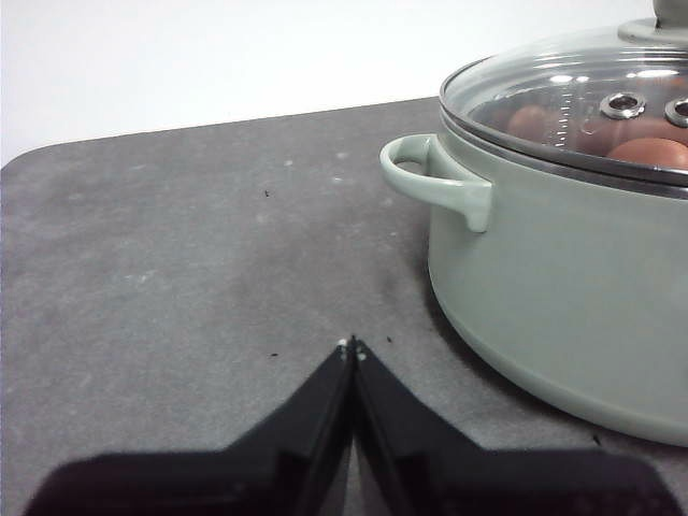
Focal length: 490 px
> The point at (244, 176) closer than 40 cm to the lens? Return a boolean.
false
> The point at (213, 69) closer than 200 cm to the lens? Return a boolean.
true
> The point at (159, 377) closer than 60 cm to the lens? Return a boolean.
true
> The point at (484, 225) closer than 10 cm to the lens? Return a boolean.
false
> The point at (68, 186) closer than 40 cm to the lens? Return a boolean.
false
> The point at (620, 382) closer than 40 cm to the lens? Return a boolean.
true
